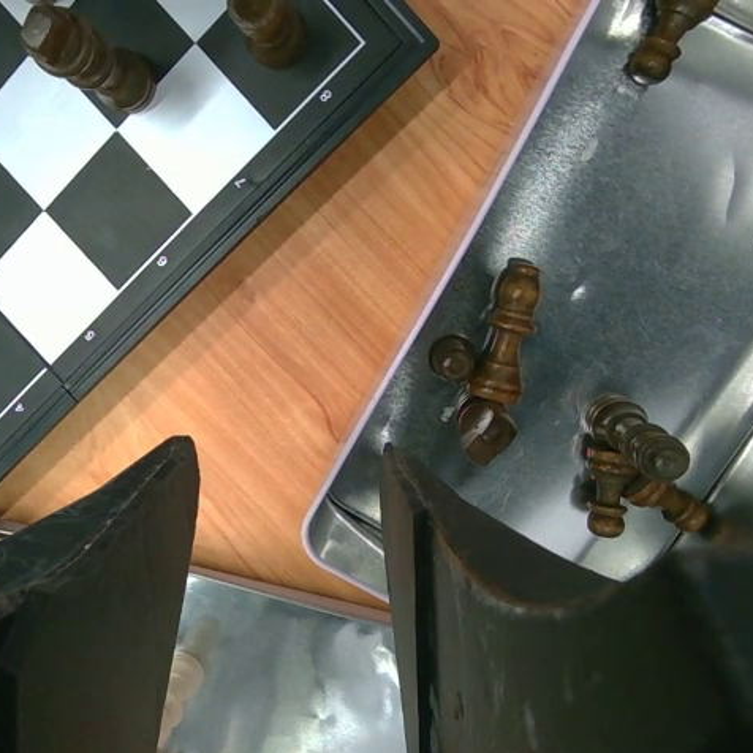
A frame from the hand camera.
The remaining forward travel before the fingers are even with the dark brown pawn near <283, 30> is ten centimetres.
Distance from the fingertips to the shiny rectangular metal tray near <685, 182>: fifteen centimetres.
